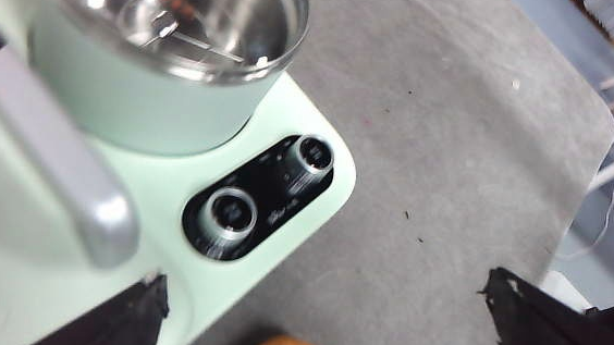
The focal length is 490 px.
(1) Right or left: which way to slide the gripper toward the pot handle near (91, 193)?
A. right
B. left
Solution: B
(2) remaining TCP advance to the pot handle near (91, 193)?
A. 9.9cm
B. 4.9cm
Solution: A
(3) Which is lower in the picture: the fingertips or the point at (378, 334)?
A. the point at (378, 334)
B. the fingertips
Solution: A
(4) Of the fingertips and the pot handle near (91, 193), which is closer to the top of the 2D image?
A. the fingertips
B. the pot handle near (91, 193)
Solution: B
